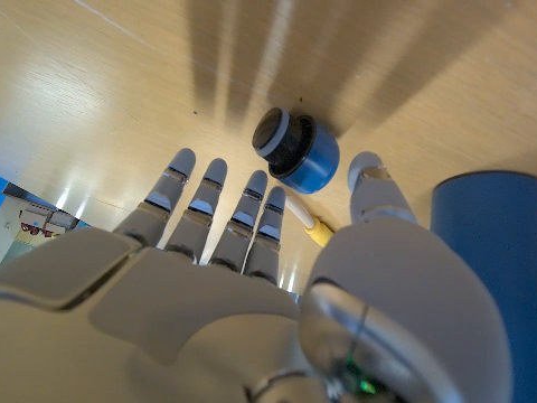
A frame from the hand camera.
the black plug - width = 53 millimeters.
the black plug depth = 144 millimeters.
